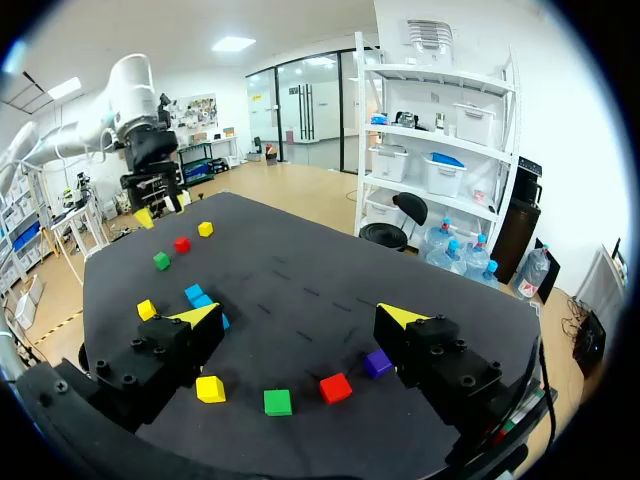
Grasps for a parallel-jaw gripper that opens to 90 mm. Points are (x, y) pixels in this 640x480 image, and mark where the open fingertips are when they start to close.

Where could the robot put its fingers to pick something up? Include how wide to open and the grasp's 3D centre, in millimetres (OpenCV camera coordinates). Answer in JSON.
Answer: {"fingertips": [[314, 399], [352, 383]], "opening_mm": 53, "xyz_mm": [37, 202, 210]}

